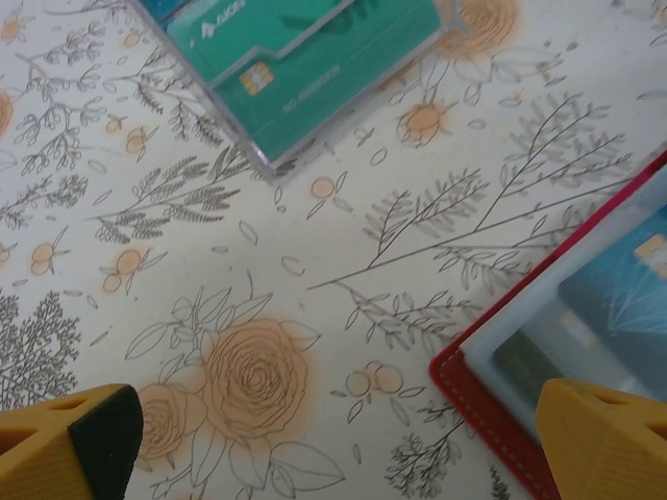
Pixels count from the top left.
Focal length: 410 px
### How far from the camera would you say the point at column 119, row 247 is (centimetres)? Round it.
18 centimeters

### Guess how far the point at column 128, row 441 is from the lens. Use centimetres. Round it.
9 centimeters

### Check which of the point at column 351, row 154 and the point at column 480, row 296 is farther from the camera.
The point at column 351, row 154

### If I'm looking through this camera, how far away is the point at column 559, row 407 (centimetres)? Round it.
8 centimeters

### Depth reading at the point at column 617, row 402 (centimetres)? Round it.
8 centimeters

### Please tell me the depth of the point at column 150, row 409 as seen from the camera. Use centimetres. Round it.
15 centimeters

